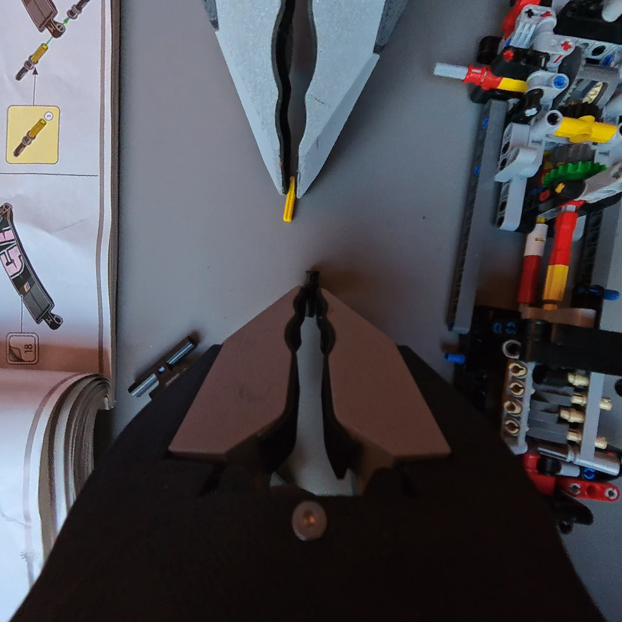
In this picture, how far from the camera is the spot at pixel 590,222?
about 152 mm
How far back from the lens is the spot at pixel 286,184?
about 147 mm
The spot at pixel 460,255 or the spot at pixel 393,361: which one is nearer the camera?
the spot at pixel 393,361
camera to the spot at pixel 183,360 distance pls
about 152 mm
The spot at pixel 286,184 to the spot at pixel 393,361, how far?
about 105 mm
